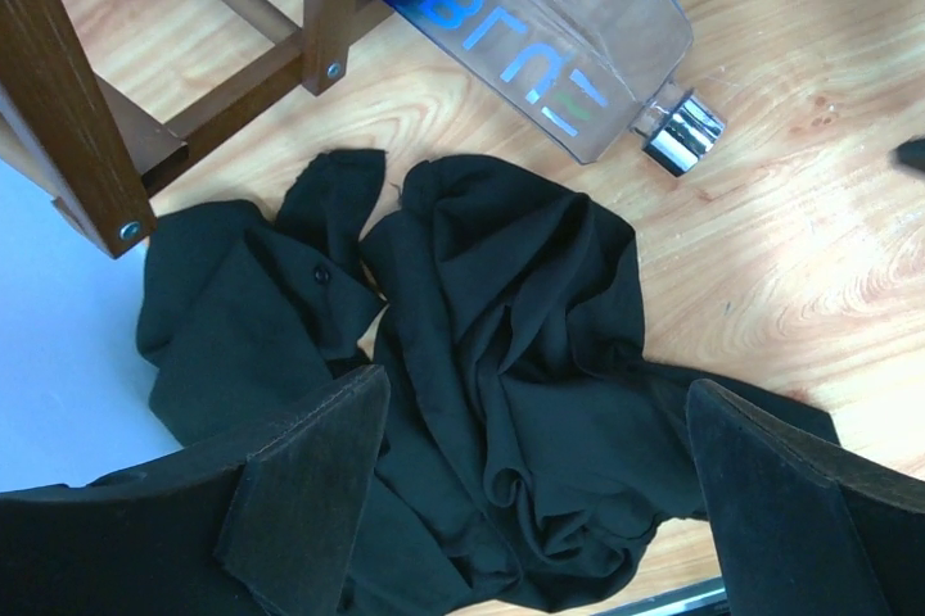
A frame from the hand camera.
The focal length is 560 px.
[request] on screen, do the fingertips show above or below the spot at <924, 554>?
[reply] Above
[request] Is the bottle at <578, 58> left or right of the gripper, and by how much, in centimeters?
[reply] 1.5 centimeters right
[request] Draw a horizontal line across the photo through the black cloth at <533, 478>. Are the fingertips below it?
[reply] No
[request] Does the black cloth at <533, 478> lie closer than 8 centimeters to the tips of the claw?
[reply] No
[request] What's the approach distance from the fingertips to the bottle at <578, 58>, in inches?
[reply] 5.7 inches
